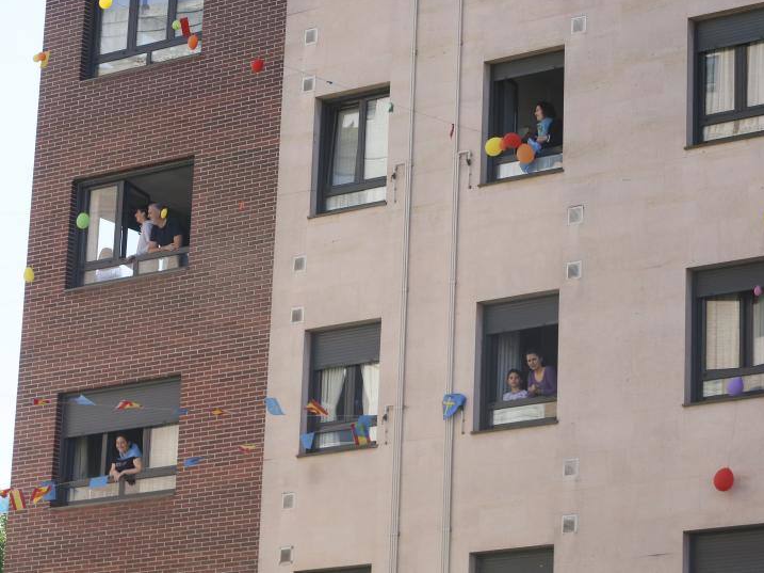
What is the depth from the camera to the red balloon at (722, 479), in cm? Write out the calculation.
Edge pixels: (723, 466), (723, 492)
Real span parallel to the image plane ~ 29.9 cm
Span in pixels = 492 - 466 = 26 px
Focal length ~ 2080 px
Depth = focal length * real span / span in pixels = 2080 * 29.9 / 26 = 2392.0 cm
